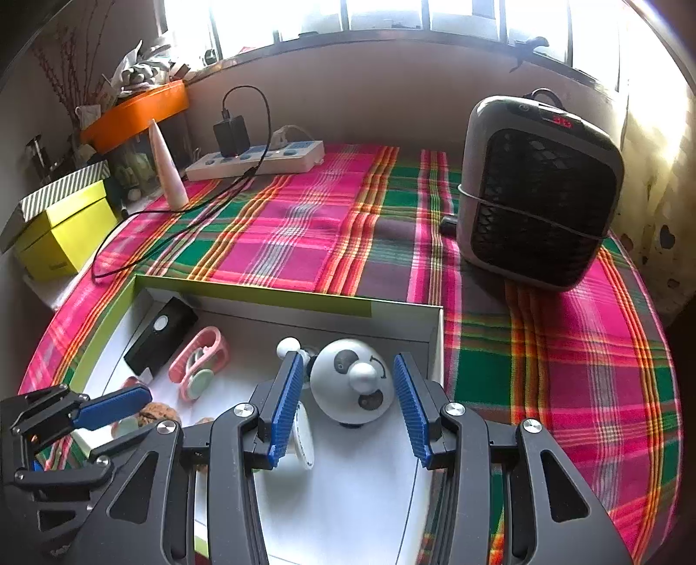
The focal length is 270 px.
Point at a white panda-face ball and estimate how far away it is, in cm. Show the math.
Pixel: (351, 383)
Opposite edges: (315, 400), (385, 364)
Apparent size = sqrt((385 - 315)**2 + (400 - 364)**2) = 79 px
Real size ~ 3.9 cm
Depth = focal length * real size / apparent size = 270 * 3.9 / 79 = 13.3 cm
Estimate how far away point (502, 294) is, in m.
0.174
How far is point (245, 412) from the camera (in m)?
0.075
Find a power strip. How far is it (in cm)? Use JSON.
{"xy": [298, 155], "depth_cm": 32.8}
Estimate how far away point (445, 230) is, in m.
0.225
